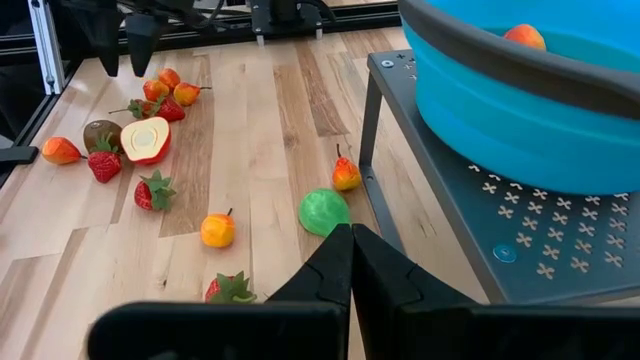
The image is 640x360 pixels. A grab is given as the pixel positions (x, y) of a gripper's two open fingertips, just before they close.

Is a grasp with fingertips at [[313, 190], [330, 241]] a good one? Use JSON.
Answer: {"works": true}

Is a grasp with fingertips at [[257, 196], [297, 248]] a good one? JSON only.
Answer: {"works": false, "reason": "misses"}

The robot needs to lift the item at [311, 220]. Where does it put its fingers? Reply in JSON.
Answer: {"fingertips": [[288, 213], [360, 211]]}

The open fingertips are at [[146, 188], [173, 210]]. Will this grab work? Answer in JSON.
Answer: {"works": true}

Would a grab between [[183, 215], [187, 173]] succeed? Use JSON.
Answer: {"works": false, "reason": "slips"}

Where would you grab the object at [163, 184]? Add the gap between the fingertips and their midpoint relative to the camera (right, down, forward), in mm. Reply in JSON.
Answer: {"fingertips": [[117, 222], [195, 176]], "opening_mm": 87, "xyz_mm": [-170, 17, 338]}

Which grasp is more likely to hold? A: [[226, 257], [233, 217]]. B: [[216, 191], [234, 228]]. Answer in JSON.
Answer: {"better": "A", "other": "finger_hits_object"}

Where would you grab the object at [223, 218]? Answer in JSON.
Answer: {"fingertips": [[193, 249], [246, 224]]}

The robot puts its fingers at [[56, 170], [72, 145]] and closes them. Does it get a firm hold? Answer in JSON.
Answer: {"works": true}

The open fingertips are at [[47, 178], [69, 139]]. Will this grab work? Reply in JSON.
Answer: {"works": true}

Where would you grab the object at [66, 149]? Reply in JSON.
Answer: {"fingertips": [[54, 177], [78, 138]]}

